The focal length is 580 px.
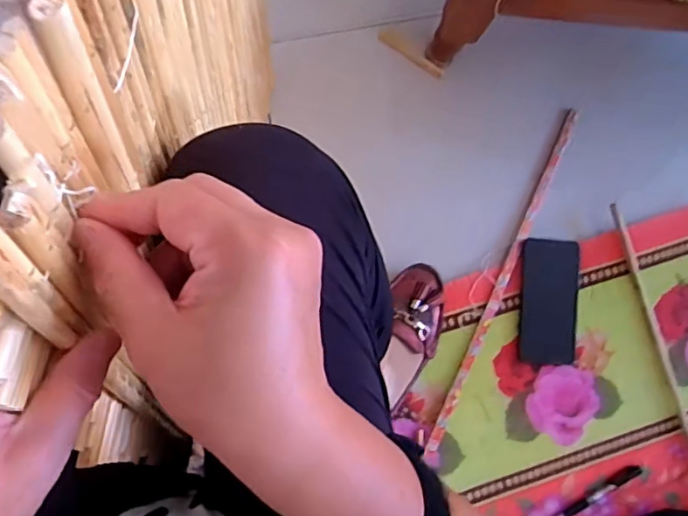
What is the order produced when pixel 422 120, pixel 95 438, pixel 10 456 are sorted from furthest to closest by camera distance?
pixel 422 120
pixel 95 438
pixel 10 456

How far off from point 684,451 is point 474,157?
0.462 meters

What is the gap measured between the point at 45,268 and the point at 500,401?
2.065ft

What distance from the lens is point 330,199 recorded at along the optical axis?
0.339 meters

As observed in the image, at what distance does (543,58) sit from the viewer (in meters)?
0.768

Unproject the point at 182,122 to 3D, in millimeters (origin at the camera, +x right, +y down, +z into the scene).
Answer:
(-103, -87, 375)

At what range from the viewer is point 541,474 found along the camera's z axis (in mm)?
588

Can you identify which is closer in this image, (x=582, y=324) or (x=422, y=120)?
(x=582, y=324)

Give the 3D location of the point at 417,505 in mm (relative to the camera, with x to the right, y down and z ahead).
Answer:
(31, 104, 240)

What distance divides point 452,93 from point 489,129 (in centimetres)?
7.8

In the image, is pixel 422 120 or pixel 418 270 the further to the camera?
pixel 422 120

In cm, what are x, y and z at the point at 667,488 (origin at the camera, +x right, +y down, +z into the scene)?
(41.3, 29.4, 72.4)

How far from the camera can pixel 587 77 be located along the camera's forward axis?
76.2 centimetres

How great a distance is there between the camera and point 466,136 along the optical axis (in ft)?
2.630

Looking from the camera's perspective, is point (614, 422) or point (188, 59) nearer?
point (188, 59)

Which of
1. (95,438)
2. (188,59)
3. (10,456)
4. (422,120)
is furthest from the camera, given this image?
(422,120)

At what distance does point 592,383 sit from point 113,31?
0.684 metres

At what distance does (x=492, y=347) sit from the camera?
726 mm

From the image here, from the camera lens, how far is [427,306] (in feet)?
2.293

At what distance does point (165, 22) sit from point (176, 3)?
0.089ft

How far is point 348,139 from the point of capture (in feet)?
2.925

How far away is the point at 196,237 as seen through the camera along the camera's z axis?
0.194 metres

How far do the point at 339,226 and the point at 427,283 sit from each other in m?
0.385
